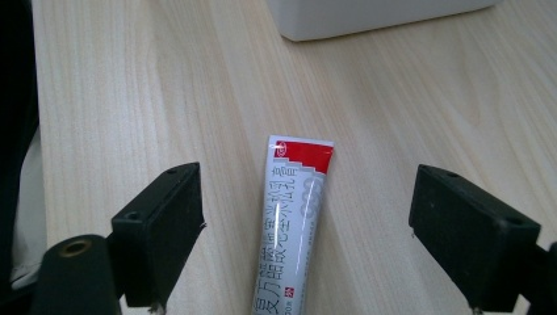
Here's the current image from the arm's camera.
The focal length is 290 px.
Which one's nearer, the tube seen at x=293, y=230 or the point at x=491, y=75? The tube seen at x=293, y=230
Can you measure the tube seen at x=293, y=230 to the point at x=280, y=62? 10.2cm
What's the range from the camera to the point at x=512, y=120? 16.9cm
distance from camera to the point at x=485, y=277? 6.9cm
If I'm looking through this camera, how far away is the point at x=121, y=124? 15.5cm
At what distance from the camera does the point at x=409, y=49 appear? 18.0cm
Is the point at x=262, y=176 less than 7cm from the camera? Reply YES or NO. NO
Can you tell how far the point at x=280, y=62 is from the camera? 17.3cm
